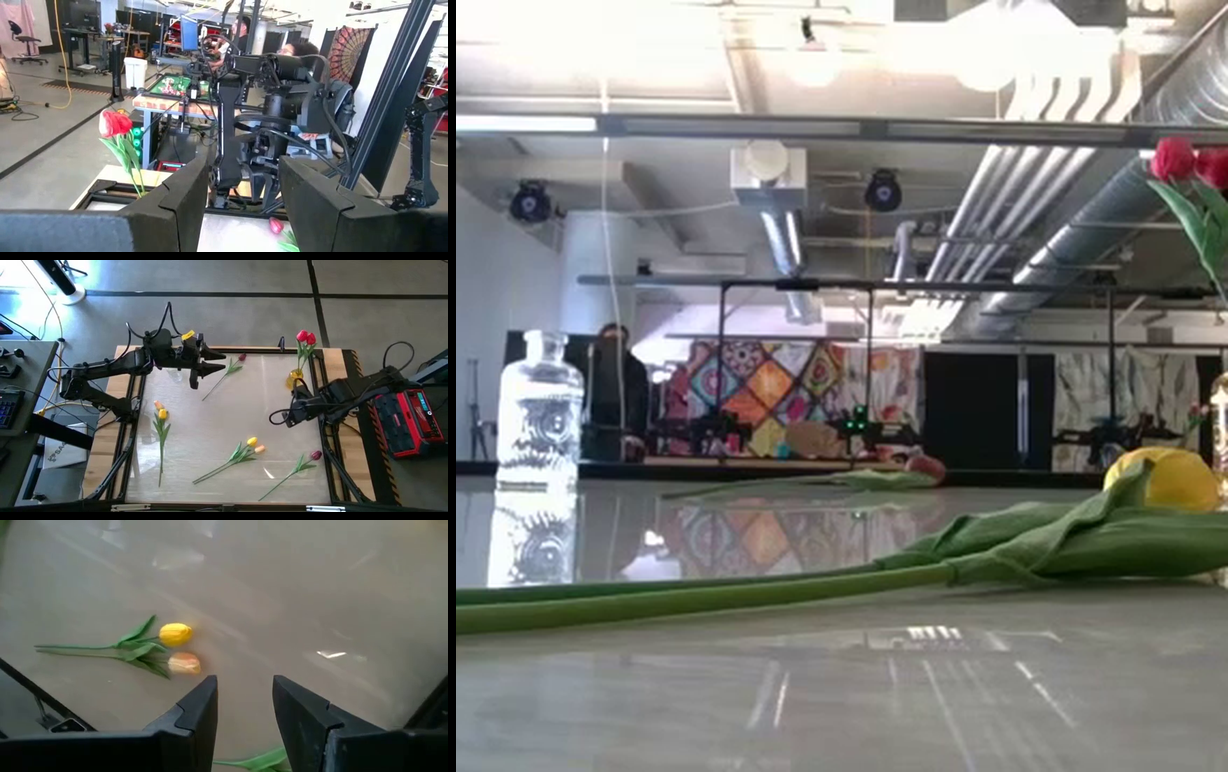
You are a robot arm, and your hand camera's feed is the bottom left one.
Q1. Does the hand's line of travel pass the yellow tulip seen at <175, 634> at a distance of 4 cm or less?
A1. no

Q2. Determine if the pale orange tulip seen at <184, 662> is positioned left of the end effector.
A2. yes

Q3. How much approach distance remains between the fingertips and the pale orange tulip seen at <184, 662> in cm? Use a full sentence.
A3. Only counting the approach direction, the pale orange tulip seen at <184, 662> is forward of the fingertip plane by 19.4 cm.

